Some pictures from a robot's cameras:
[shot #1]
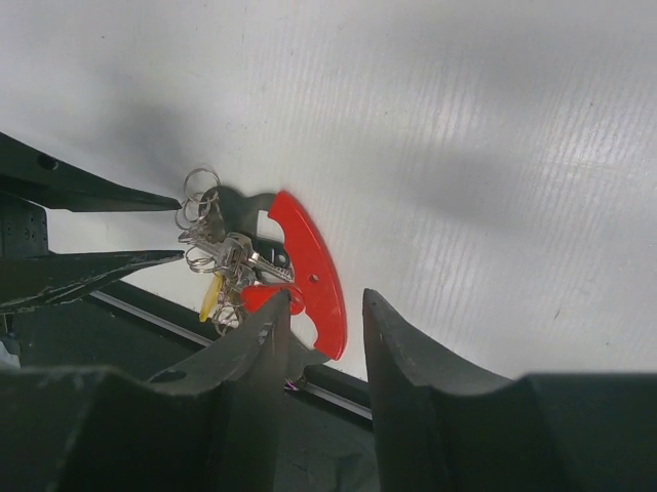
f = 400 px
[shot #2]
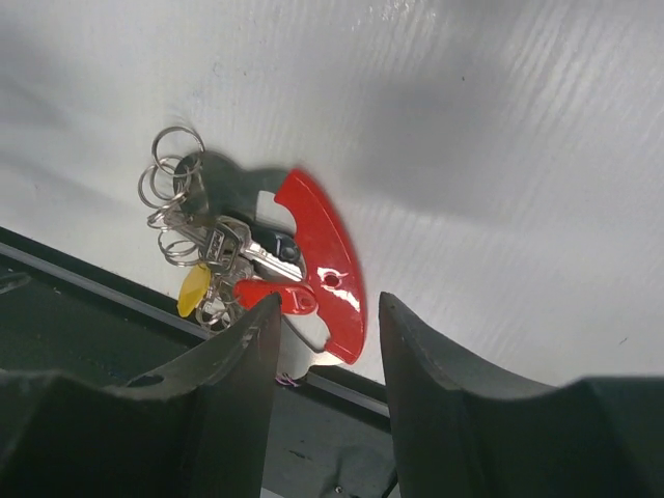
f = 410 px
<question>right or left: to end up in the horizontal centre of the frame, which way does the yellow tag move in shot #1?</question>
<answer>right</answer>
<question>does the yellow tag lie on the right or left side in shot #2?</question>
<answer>left</answer>
